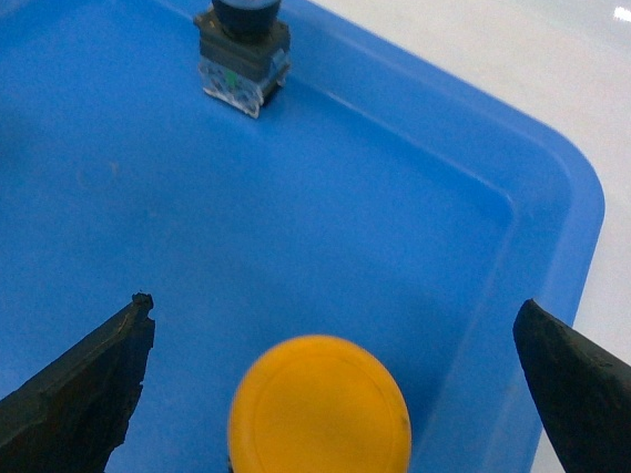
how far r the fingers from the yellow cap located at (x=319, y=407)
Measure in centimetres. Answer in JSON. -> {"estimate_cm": 2.0}
